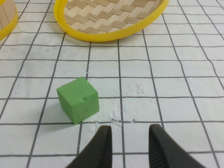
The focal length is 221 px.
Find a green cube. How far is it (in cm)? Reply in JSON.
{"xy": [78, 99], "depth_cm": 24.1}
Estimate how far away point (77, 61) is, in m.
0.347
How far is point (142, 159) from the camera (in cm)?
23.0
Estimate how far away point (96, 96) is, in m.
0.253
